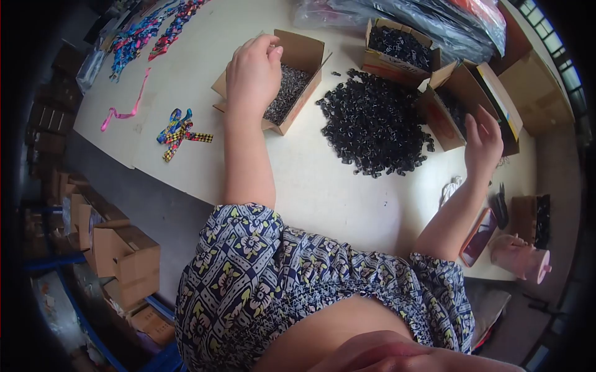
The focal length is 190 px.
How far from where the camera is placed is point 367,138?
370 millimetres

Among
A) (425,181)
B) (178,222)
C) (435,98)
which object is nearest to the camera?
(435,98)

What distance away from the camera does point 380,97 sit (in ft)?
1.202

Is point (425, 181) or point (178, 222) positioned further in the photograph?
point (178, 222)

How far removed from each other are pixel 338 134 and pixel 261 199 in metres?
0.209

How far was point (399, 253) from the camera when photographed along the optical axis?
0.370 metres

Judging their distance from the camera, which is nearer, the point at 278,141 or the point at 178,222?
the point at 278,141

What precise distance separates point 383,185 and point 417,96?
25.0 cm

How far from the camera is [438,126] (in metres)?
0.341

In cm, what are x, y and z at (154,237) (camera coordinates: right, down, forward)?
(-129.2, 42.8, 121.4)

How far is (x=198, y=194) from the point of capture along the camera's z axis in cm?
40.7

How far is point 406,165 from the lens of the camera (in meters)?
0.373

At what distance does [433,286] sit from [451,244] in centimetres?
8.3

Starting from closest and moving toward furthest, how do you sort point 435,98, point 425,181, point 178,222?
1. point 435,98
2. point 425,181
3. point 178,222

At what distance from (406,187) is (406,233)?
102mm

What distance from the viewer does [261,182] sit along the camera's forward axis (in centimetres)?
28.5

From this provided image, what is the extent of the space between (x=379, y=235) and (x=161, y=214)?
153.6 cm

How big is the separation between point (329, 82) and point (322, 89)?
1.13 inches

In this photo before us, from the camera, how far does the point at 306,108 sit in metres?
0.403

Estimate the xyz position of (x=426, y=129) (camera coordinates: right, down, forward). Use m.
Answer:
(0.285, -0.140, 0.374)

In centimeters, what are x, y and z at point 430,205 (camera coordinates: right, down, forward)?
(28.5, 4.1, 37.0)

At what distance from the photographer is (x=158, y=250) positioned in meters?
1.067
